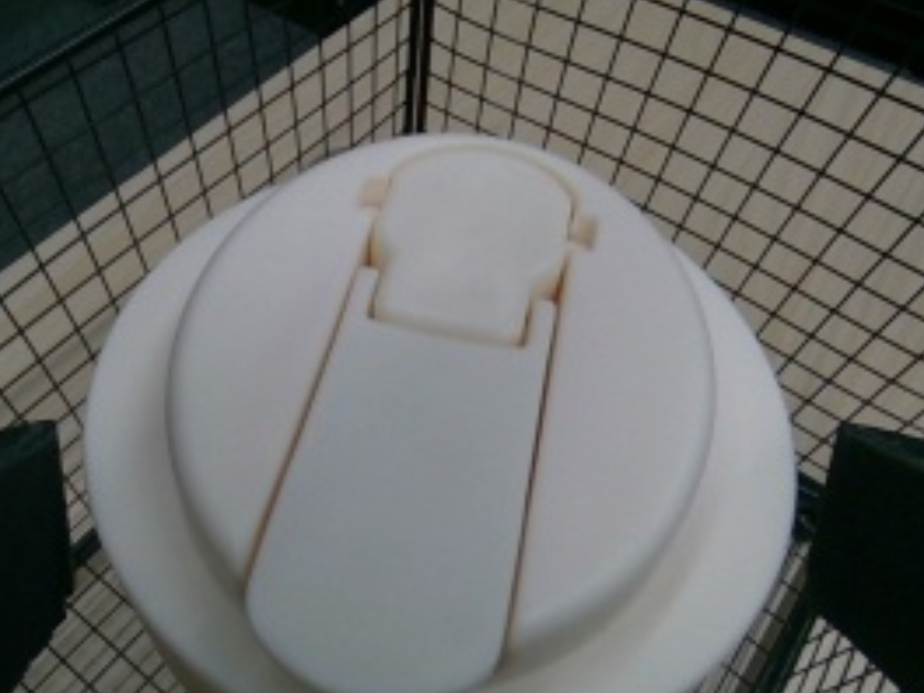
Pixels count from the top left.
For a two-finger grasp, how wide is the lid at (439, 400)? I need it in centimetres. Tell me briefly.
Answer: 5.5cm wide.
